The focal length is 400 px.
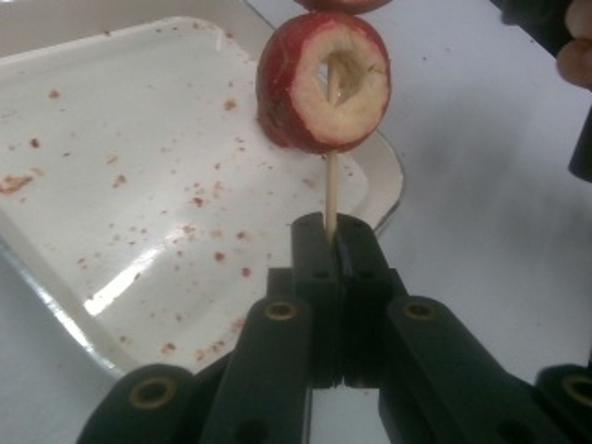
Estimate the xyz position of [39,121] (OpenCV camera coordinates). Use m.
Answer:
(-0.091, -0.036, 0.139)

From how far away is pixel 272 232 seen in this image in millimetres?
158

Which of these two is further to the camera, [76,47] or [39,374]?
[76,47]

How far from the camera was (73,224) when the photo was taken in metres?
0.13

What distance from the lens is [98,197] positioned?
135 mm

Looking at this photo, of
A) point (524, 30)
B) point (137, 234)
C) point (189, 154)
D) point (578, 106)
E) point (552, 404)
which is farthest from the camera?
point (524, 30)

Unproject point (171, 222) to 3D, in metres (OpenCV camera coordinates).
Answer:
(-0.044, 0.000, 0.142)

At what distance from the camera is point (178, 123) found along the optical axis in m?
0.16

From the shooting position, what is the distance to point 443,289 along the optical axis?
0.19 meters

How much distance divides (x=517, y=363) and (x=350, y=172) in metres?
0.12

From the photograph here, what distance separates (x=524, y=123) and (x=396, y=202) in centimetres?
19.7

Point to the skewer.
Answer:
[328, 198]

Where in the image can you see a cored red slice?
[322,82]

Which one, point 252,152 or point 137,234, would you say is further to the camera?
point 252,152

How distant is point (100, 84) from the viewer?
0.16 meters

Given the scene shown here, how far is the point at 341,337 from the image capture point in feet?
0.26

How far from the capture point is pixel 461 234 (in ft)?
0.69

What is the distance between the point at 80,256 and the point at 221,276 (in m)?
0.04

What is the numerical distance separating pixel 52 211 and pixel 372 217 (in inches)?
4.87
